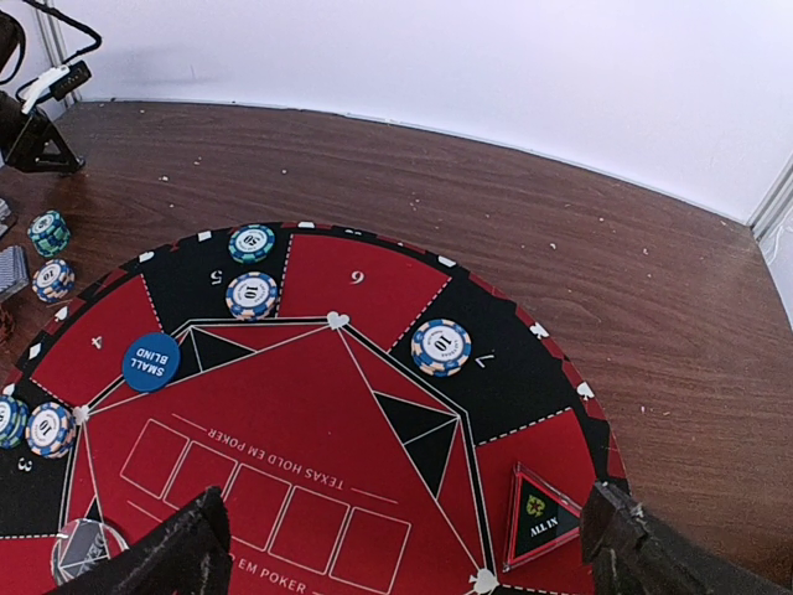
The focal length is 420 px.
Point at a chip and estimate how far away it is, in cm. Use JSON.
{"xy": [441, 341], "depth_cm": 29.0}
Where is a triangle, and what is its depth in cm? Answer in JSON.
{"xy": [411, 420], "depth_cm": 26.2}
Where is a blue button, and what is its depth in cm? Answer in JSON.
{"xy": [153, 356], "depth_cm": 26.7}
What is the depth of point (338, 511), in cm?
22.1
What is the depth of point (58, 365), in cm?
25.2
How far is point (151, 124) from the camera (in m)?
0.476
